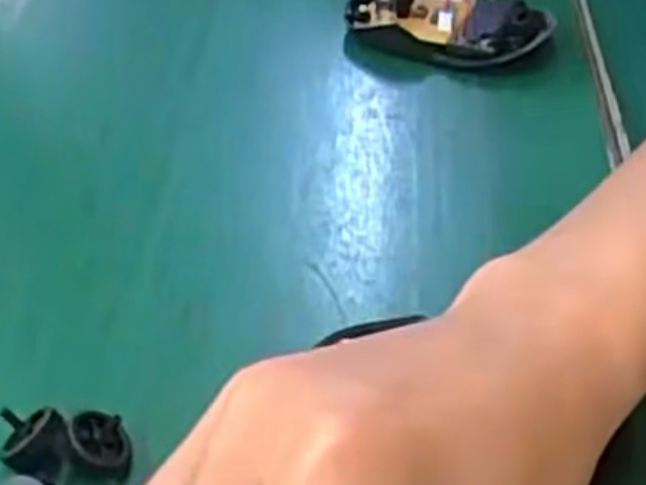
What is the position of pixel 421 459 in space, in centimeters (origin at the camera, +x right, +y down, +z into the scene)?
(1.8, 3.9, 18.3)

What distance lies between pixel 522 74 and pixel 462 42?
0.104 ft

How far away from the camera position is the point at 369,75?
46.2cm

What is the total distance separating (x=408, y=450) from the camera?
0.602 ft

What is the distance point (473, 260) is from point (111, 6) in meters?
0.446

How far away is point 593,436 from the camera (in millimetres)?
223

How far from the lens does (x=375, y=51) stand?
1.545 ft

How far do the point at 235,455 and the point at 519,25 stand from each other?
32.0cm

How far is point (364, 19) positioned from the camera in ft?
1.574

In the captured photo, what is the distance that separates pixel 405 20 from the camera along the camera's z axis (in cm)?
47.6

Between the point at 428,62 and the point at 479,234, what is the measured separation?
0.273 ft

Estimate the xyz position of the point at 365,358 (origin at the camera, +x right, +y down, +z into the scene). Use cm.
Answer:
(0.9, 2.3, 20.1)

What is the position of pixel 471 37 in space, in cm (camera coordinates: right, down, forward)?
(6.7, -9.2, 45.8)

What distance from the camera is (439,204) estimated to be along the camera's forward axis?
428 millimetres

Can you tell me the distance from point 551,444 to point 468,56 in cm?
27.7

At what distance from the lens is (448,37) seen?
465 millimetres

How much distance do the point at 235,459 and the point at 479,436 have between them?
0.046m

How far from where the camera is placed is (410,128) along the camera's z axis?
1.390 ft
